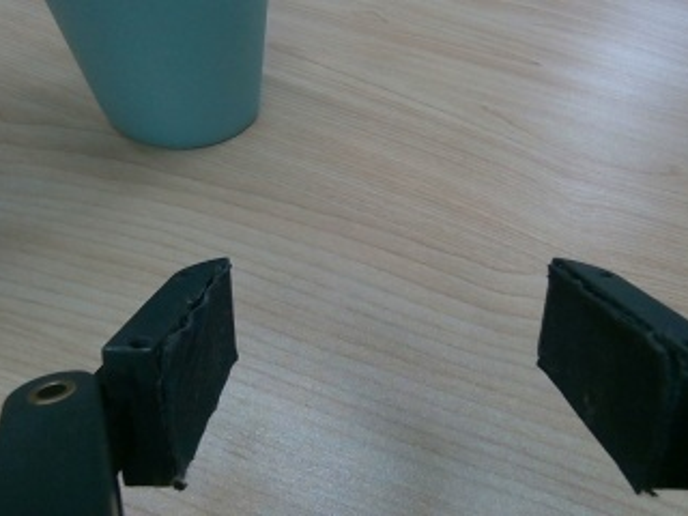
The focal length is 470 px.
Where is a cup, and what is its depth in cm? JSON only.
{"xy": [166, 52], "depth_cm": 15.7}
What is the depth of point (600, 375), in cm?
8.0
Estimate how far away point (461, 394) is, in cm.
14.6
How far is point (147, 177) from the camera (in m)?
0.184
